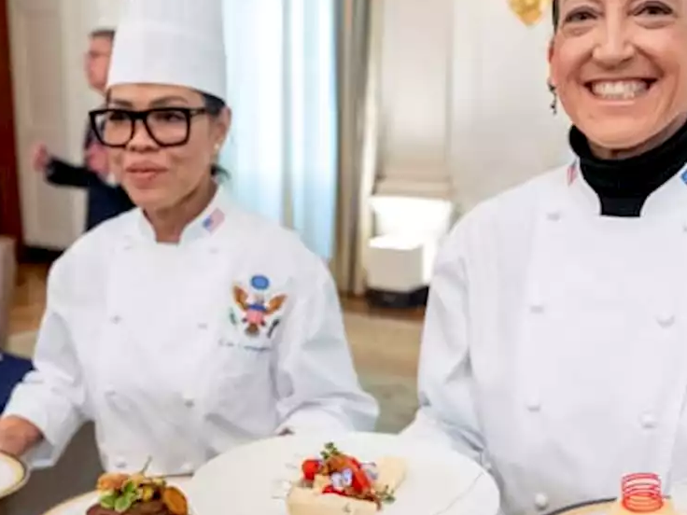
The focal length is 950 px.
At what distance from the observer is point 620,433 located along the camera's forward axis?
94 cm

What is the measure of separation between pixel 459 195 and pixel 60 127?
9.47ft

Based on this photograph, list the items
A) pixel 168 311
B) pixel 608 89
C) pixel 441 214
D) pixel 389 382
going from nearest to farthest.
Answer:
1. pixel 608 89
2. pixel 168 311
3. pixel 389 382
4. pixel 441 214

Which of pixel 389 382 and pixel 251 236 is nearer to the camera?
pixel 251 236

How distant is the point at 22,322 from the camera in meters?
5.05

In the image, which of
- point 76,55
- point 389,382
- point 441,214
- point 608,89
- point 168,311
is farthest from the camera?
point 76,55

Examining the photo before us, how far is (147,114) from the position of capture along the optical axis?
1316 mm

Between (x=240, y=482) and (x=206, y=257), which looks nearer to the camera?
(x=240, y=482)

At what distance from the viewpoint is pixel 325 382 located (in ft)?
4.29

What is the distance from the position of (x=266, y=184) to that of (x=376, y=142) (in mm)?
824

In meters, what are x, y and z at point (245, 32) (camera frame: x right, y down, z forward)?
(-0.60, -1.38, 5.90)

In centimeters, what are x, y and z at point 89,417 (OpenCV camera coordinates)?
(-40, 25, 150)

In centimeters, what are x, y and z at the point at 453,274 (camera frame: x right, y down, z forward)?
(12, 2, 107)

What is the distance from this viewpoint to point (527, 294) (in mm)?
1018

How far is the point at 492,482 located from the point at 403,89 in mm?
4572

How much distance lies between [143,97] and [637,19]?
70cm

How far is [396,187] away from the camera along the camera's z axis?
537cm

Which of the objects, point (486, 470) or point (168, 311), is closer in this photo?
point (486, 470)

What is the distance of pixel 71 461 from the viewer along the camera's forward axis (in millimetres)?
1628

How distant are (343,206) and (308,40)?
1005 millimetres

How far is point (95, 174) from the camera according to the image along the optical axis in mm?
3355

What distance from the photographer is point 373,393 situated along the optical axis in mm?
3991

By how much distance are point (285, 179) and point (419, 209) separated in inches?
38.8
